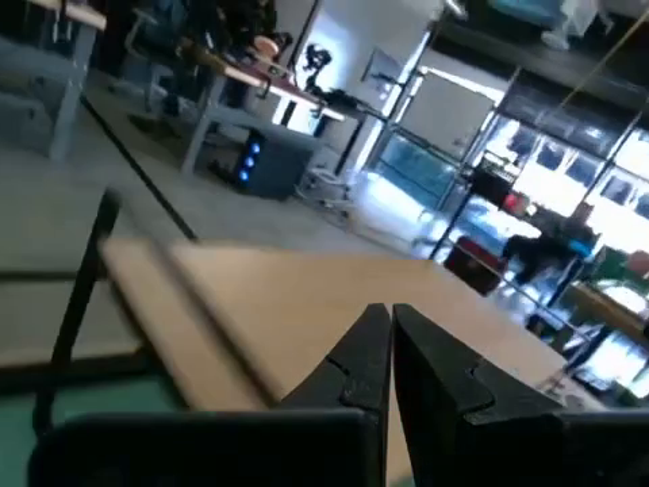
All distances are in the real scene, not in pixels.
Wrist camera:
point 212,153 distance from point 41,291: 274 cm
point 20,112 distance from point 565,272: 441 cm
point 407,202 distance from point 430,83: 130 cm
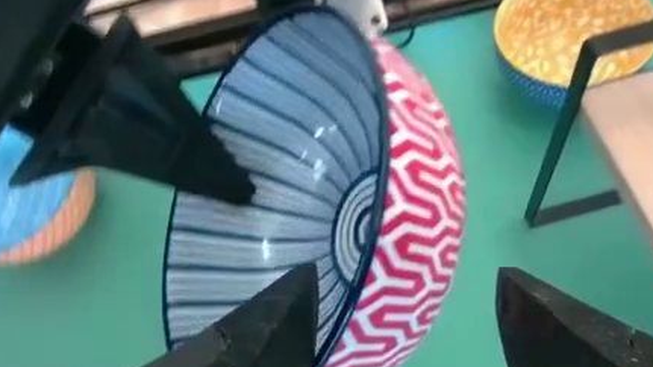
point 224,161 distance from point 164,223: 28 cm
point 124,308 distance from point 179,172: 28 cm
point 93,114 distance from point 408,132: 9 cm
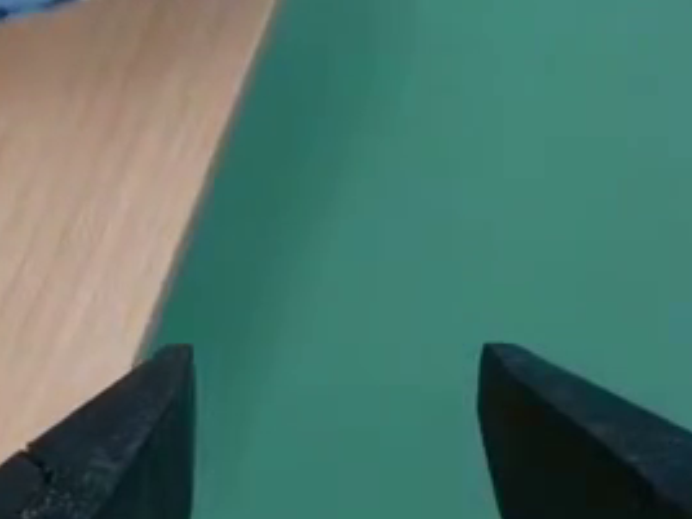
point 618,156 distance from point 615,32: 6 cm
point 682,58 distance from point 406,3: 12 cm
point 83,373 distance from point 466,27: 25 cm
